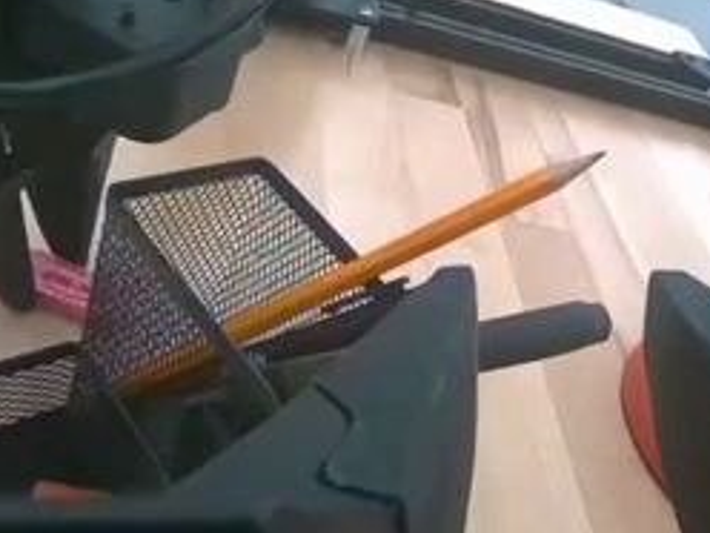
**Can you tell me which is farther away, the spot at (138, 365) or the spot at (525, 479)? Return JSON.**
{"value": "spot at (525, 479)"}

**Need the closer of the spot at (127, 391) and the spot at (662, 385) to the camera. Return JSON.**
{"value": "spot at (662, 385)"}

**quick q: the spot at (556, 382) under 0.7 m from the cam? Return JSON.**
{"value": true}

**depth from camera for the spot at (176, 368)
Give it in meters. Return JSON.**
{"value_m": 0.269}

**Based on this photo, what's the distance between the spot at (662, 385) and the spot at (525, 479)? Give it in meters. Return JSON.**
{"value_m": 0.279}

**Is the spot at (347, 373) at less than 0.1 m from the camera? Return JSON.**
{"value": true}

